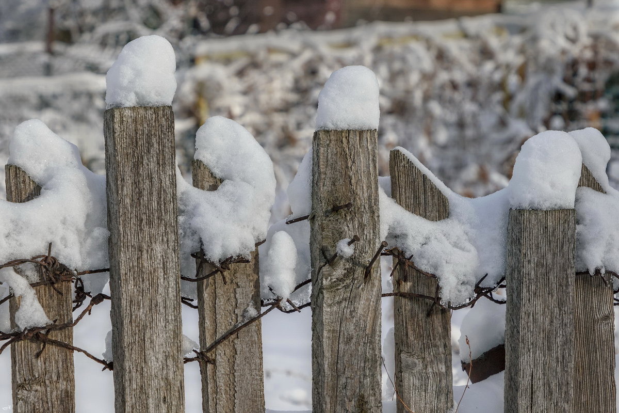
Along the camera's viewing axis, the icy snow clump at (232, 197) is 58.8cm out.
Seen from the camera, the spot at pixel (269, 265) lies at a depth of 59.9cm.
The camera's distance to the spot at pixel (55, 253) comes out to 56.1cm.
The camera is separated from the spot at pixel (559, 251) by 61.8cm.
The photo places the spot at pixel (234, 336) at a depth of 59.3cm.
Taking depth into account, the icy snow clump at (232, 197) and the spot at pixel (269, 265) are 5.7cm apart.
